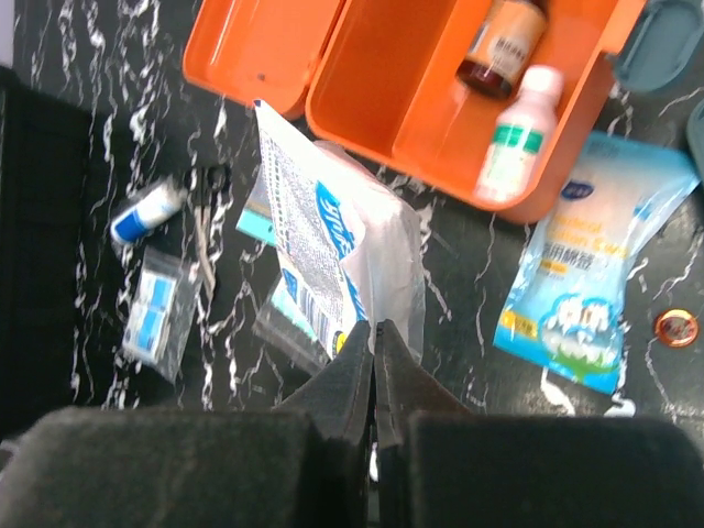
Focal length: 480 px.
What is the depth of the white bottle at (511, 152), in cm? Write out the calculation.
True size ≈ 10.1 cm
Opposite edges: (487, 201), (554, 68)
Size in pixels = √((554 − 487)² + (201 − 68)²) = 149 px
Distance from the camera = focal length × true size ÷ size in pixels = 480 × 10.1 ÷ 149 = 32.5 cm
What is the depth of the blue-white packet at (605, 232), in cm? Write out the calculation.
True size ≈ 17.2 cm
Opposite edges: (550, 369), (641, 143)
Size in pixels = √((641 − 550)² + (369 − 143)²) = 244 px
Distance from the camera = focal length × true size ÷ size in pixels = 480 × 17.2 ÷ 244 = 33.8 cm
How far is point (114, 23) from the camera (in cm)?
57.2
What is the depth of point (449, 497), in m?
0.030
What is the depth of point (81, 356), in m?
0.583
